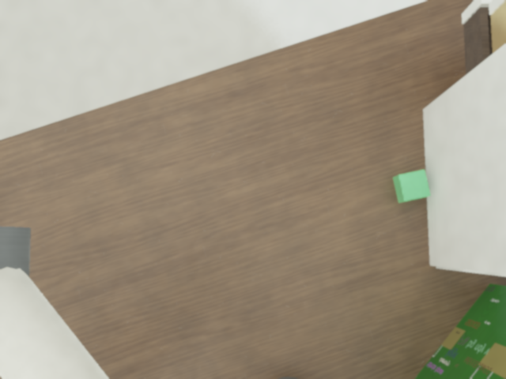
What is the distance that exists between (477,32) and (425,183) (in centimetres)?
19.4

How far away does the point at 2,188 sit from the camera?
853 mm

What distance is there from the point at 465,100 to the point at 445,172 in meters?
0.11

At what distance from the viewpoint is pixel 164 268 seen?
844mm

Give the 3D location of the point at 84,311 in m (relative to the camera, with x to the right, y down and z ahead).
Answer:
(-0.216, 0.156, 0.840)

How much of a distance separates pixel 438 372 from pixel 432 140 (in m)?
0.28

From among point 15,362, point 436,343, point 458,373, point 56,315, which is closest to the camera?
point 15,362

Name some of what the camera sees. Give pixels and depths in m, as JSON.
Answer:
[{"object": "block", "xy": [411, 185], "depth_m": 0.820}]

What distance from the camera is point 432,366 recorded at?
80.9 centimetres

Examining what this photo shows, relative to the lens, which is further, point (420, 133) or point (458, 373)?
point (420, 133)

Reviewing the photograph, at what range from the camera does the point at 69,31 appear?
6.040 feet

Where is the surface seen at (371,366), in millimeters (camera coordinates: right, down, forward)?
(151, 226, 834)

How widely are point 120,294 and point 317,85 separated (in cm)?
37.4

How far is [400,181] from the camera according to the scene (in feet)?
2.69

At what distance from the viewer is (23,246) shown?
0.49m

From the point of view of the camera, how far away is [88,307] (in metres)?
0.84

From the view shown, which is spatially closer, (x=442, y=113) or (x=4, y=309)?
(x=4, y=309)

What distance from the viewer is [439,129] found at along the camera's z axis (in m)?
0.79
